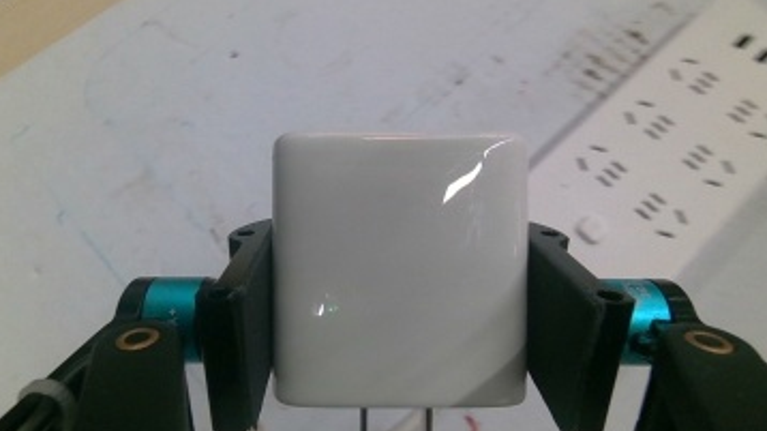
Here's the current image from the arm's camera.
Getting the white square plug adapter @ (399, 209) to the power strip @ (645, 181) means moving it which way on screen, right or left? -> right
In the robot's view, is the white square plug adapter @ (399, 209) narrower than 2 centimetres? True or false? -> false
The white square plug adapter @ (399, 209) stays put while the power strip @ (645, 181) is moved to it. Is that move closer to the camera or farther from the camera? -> closer
